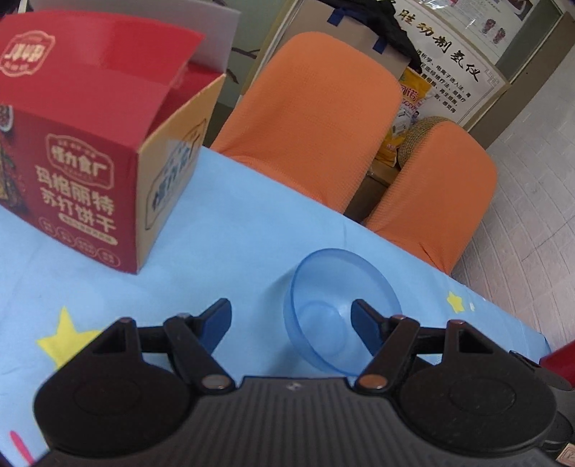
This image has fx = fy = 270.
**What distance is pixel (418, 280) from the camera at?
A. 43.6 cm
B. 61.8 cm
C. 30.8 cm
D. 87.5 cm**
C

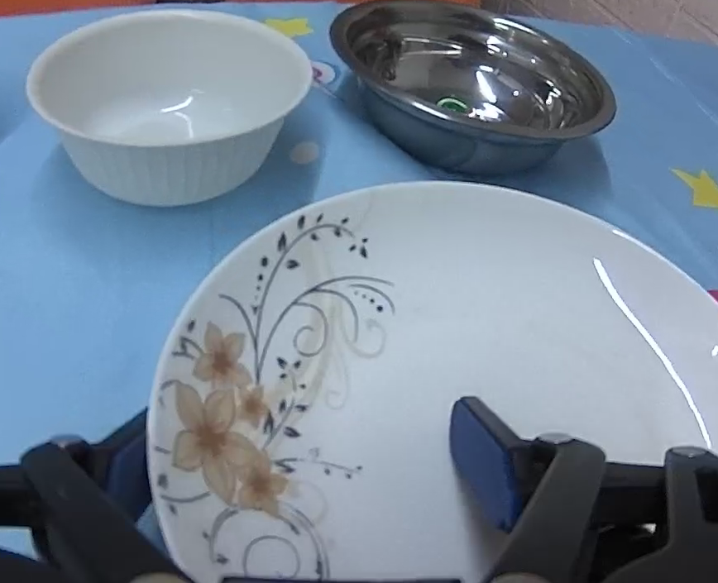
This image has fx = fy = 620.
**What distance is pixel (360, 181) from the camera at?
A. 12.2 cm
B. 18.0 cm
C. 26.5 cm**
C

